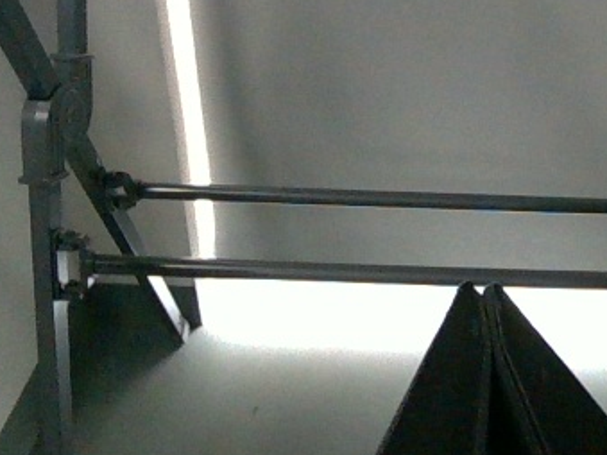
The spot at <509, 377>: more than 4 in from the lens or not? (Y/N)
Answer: N
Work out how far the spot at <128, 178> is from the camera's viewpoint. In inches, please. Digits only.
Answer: 45.8
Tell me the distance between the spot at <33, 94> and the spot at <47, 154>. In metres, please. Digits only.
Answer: 0.076
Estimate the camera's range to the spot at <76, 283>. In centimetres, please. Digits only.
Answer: 103.8
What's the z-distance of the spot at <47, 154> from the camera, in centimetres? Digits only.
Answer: 93.3
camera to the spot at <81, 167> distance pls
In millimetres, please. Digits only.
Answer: 1107
